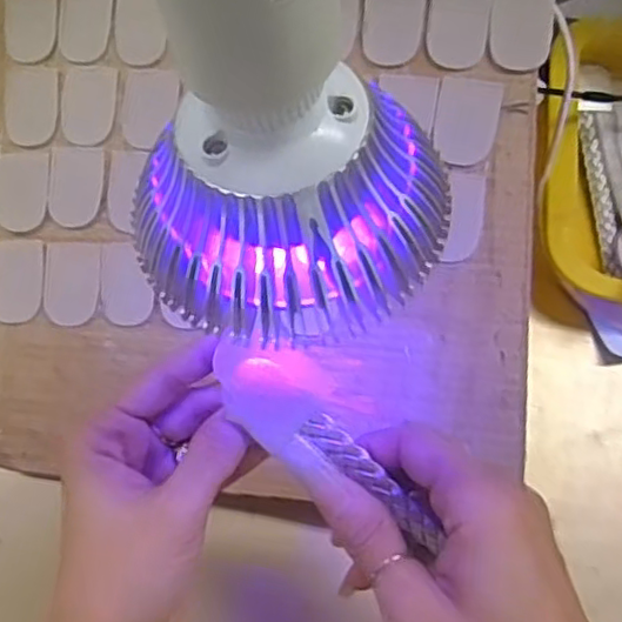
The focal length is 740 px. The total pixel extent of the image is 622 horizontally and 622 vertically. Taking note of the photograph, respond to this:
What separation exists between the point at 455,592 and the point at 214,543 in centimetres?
19.0

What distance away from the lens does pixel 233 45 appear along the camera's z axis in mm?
139

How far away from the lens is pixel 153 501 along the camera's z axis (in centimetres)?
26.9

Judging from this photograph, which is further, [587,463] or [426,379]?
[587,463]

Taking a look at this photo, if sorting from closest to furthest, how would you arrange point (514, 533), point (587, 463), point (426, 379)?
point (514, 533) → point (426, 379) → point (587, 463)

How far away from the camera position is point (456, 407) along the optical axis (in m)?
0.391

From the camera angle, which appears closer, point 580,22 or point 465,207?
point 465,207

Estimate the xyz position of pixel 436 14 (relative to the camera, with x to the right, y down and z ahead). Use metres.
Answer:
(0.069, -0.165, 0.403)

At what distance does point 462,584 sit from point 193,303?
0.133m

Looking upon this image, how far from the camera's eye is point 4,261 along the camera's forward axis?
0.418 meters

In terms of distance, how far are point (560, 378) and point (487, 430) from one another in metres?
0.096

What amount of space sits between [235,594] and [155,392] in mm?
166

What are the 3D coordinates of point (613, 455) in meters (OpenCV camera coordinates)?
(0.176, 0.083, 0.450)

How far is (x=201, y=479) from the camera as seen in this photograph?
0.272 meters

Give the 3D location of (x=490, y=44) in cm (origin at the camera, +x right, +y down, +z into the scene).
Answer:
(9.7, -14.7, 40.0)

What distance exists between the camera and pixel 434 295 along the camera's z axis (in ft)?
1.307

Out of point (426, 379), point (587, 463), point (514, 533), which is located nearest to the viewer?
point (514, 533)

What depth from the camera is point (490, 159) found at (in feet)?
1.303

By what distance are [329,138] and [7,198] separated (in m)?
0.316

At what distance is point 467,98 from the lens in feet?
1.312

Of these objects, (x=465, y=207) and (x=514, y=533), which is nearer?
(x=514, y=533)

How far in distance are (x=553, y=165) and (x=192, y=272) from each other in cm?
31.5

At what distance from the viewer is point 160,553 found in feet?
0.860
